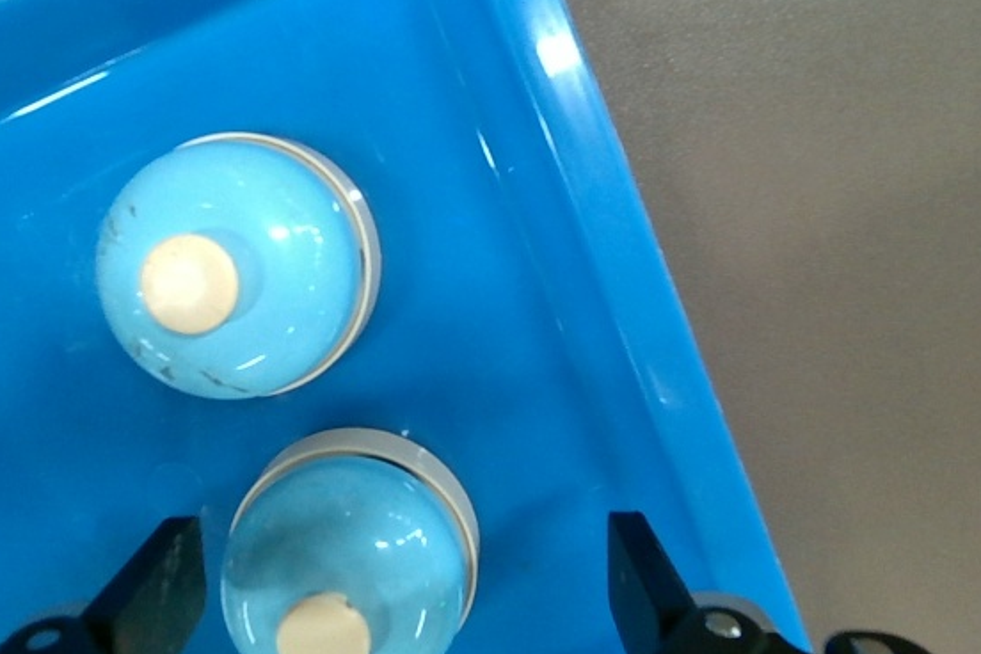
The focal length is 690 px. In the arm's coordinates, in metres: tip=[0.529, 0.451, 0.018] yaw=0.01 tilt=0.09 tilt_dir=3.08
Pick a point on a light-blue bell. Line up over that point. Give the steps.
Light-blue bell: at (239, 247)
Where the gripper would land: (404, 526)
Error right in the picture ≈ -0.030 m
Error up in the picture ≈ 0.067 m
Picture right, in the arm's axes = (cos(yaw), sin(yaw)) = (cos(0.01), sin(0.01)) = (1.000, 0.010)
Picture up, in the arm's axes = (-sin(yaw), cos(yaw)) = (-0.010, 1.000)
Move = error right · picture right + error up · picture up = -0.030 · (1.000, 0.010) + 0.067 · (-0.010, 1.000) = (-0.031, 0.067) m
New position = tip + move = (0.529, 0.451) + (-0.031, 0.067) = (0.498, 0.518) m
Distance to move = √((-0.031)² + 0.067²) = 0.074 m
Lined up before moving (within 0.02 m)? 0.074 ≥ 0.02, so no
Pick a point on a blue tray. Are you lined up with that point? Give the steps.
Blue tray: at (349, 2)
Where the gripper would land: (404, 526)
Error right in the picture ≈ -0.015 m
Error up in the picture ≈ 0.125 m
Picture right, in the arm's axes = (cos(yaw), sin(yaw)) = (cos(0.01), sin(0.01)) = (1.000, 0.010)
Picture up, in the arm's axes = (-sin(yaw), cos(yaw)) = (-0.010, 1.000)
Move = error right · picture right + error up · picture up = -0.015 · (1.000, 0.010) + 0.125 · (-0.010, 1.000) = (-0.016, 0.125) m
New position = tip + move = (0.529, 0.451) + (-0.016, 0.125) = (0.513, 0.576) m
Distance to move = √((-0.016)² + 0.125²) = 0.126 m
Lined up (within 0.02 m)? 0.126 ≥ 0.02, so no
